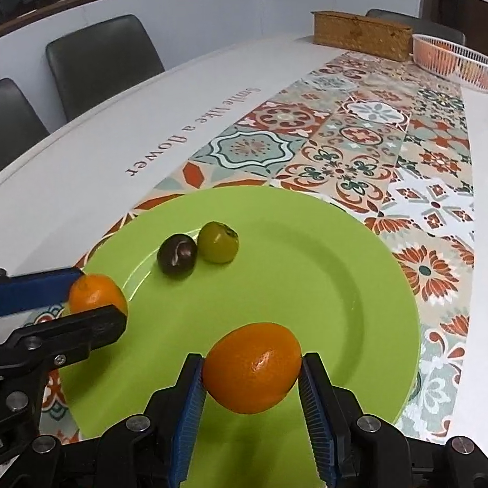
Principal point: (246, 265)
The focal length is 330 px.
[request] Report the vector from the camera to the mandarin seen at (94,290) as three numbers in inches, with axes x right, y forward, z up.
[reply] (-3.0, 5.7, -0.3)
